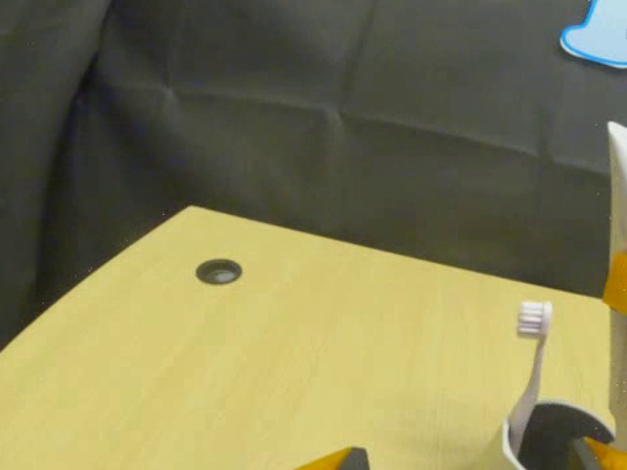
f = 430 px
Operator: Would you say the spot at pixel column 539, row 283 lies more than 26 centimetres from where the camera is? Write 1 for yes and 0 for no.
Robot: 1
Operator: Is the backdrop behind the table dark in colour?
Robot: Yes, the backdrop behind the table is dark.
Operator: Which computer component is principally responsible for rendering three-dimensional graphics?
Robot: The graphics processing unit
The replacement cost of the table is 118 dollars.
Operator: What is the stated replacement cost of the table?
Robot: 118 dollars
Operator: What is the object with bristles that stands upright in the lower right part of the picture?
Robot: It is a toothbrush.
Operator: What depth would a depth sensor at the camera report for the spot at pixel column 331, row 229?
Robot: ~74.2 centimetres
Operator: Checking: how far is the counter at column 247, row 383 from my camera right now?
Robot: ~38.9 centimetres
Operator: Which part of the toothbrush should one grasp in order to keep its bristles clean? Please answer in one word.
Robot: Handle
